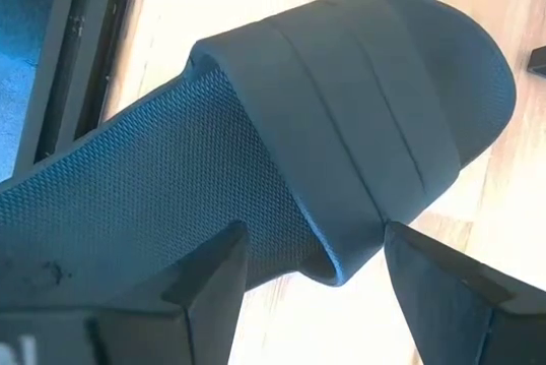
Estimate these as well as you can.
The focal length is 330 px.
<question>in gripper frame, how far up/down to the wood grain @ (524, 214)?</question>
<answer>1.2 in down</answer>
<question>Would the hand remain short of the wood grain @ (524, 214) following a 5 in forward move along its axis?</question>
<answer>no</answer>
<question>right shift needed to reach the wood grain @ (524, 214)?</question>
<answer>yes</answer>
